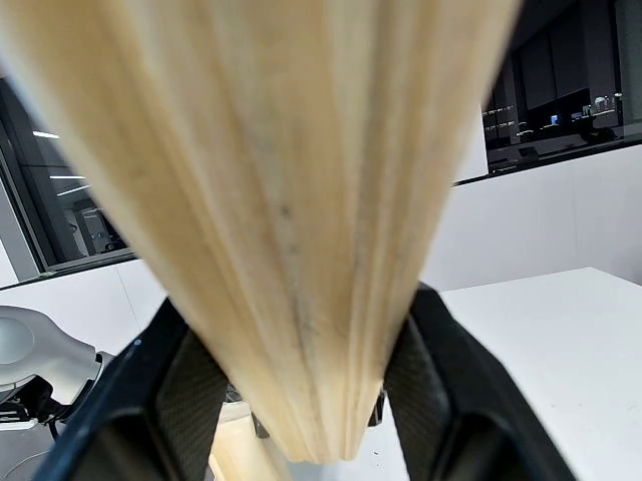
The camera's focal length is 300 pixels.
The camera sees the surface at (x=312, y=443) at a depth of 0.11 m.
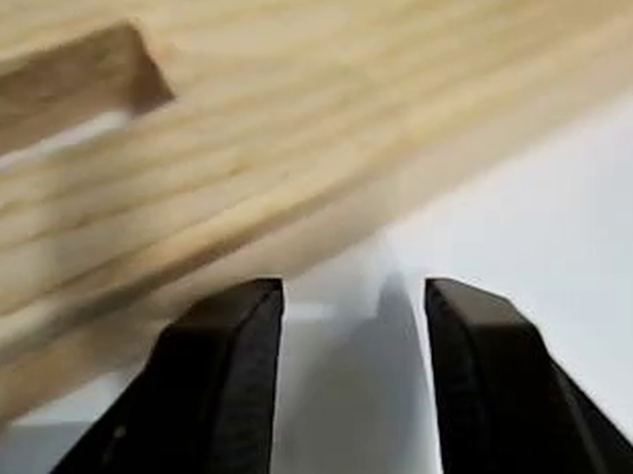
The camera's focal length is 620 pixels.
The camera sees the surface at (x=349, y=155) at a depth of 0.10 m.
